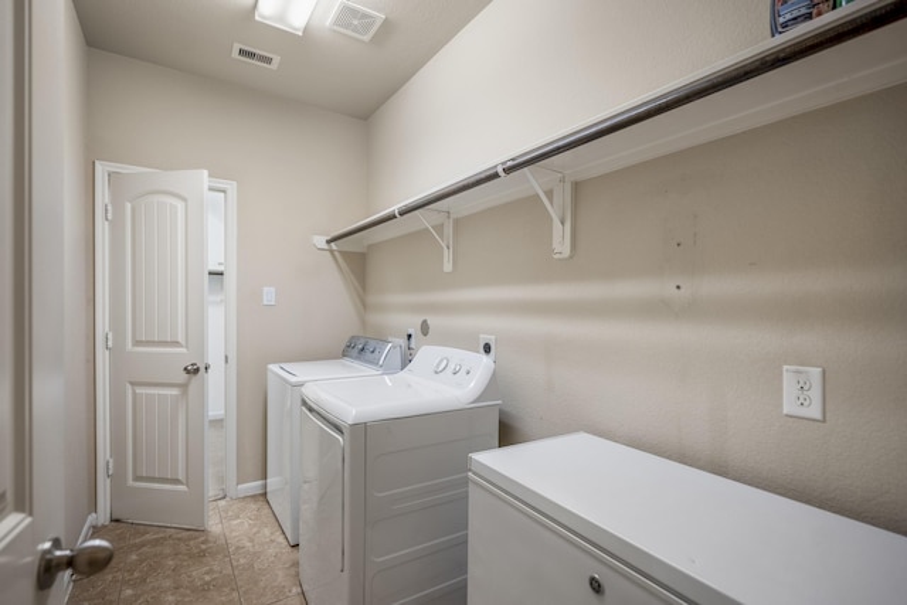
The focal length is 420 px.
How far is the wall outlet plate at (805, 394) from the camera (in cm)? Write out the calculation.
Opposite edges: (803, 366), (804, 419)
Actual size ≈ 12.3 cm
Size in the image = √((804 − 803)² + (419 − 366)²) = 53 px
Distance from the camera = focal length × actual size / size in the image = 420 × 12.3 / 53 = 97.5 cm
